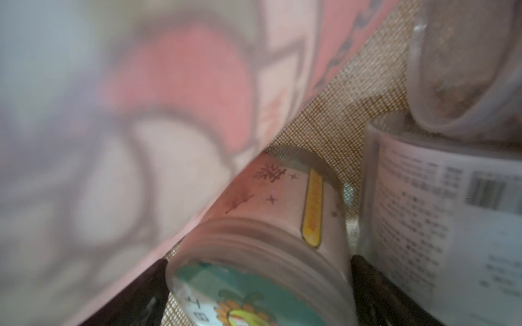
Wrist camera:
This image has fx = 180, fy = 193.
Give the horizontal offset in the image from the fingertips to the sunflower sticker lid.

left: 1.6cm

